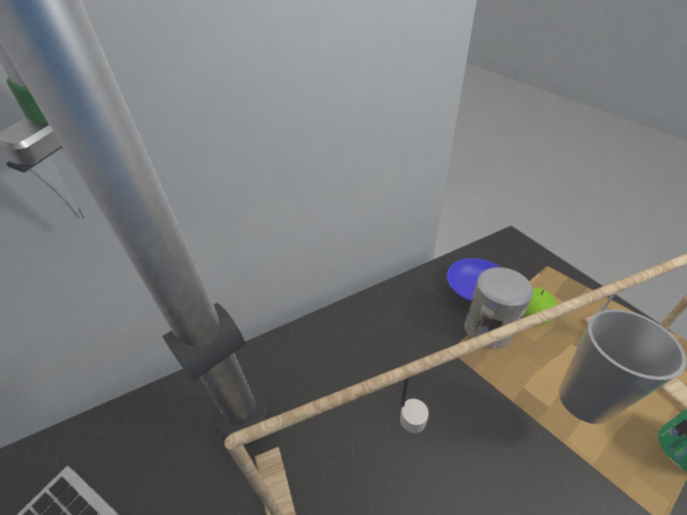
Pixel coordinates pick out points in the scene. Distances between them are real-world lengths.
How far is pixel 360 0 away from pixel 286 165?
11.65 inches

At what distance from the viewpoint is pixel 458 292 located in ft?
2.087

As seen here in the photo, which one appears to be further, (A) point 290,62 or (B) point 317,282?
(B) point 317,282

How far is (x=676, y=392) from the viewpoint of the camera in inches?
19.08

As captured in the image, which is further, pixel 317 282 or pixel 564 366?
pixel 317 282

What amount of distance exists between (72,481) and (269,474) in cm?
23.7

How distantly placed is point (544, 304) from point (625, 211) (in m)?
2.220

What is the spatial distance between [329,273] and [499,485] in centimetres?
59.8

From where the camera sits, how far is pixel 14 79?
0.367 metres

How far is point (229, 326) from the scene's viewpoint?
1.164 ft

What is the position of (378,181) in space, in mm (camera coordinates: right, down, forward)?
(80, -173, 830)

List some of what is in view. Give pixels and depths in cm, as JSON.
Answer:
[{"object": "cap", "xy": [413, 415], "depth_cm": 31.0}, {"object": "can", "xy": [497, 303], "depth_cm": 49.1}, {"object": "cup", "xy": [609, 382], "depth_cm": 33.0}]

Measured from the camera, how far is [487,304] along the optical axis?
0.503 m

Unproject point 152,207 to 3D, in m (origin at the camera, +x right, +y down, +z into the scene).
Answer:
(-0.130, -0.034, 0.246)

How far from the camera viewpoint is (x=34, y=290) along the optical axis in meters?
0.603

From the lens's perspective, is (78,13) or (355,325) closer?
(78,13)

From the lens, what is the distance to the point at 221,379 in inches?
15.06

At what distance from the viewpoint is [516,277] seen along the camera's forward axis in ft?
1.700
